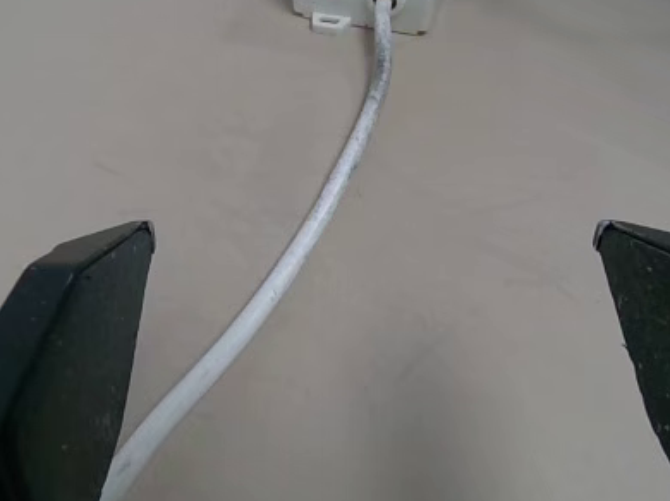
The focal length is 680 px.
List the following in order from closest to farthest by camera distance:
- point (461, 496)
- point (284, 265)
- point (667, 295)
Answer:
1. point (667, 295)
2. point (461, 496)
3. point (284, 265)

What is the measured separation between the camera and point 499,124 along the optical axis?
226mm

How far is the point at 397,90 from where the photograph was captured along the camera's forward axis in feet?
0.776

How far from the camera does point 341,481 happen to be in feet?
0.506

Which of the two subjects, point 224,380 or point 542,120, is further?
point 542,120

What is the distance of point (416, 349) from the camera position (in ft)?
0.572

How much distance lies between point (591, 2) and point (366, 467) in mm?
209

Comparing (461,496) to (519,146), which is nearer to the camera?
(461,496)

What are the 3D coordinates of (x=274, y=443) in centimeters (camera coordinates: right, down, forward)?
(-1.4, 4.4, 15.9)

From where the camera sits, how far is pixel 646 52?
249 mm

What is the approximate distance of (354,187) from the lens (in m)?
0.208

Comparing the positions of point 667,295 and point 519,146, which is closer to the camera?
point 667,295

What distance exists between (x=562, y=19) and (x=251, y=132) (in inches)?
5.23

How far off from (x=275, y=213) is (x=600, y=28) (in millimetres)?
152

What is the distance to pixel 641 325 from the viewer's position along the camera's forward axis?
0.094 m

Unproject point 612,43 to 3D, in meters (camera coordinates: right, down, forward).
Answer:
(0.104, -0.078, 0.252)

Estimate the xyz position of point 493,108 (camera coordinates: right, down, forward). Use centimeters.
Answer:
(5.4, -4.9, 23.0)

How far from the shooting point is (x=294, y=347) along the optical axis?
174mm

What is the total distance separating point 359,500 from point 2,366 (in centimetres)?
10.5

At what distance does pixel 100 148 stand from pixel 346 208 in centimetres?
8.5

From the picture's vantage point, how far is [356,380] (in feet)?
0.555

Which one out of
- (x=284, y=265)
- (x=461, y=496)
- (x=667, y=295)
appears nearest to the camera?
(x=667, y=295)
